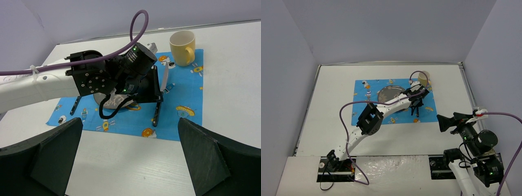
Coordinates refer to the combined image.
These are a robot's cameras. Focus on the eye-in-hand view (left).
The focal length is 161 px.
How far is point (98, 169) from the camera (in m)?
0.450
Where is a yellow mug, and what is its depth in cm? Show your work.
Location: (182, 46)
Edge pixels: (182, 30), (182, 66)
Apparent size = 66 − 30 = 36 px
Actual size ≈ 11.6 cm
Distance = focal length × actual size ÷ apparent size = 161 × 11.6 ÷ 36 = 51.9 cm
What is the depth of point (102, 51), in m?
0.788
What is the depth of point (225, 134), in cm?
39.7
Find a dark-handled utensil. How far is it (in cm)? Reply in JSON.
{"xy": [76, 104], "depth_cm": 62.6}
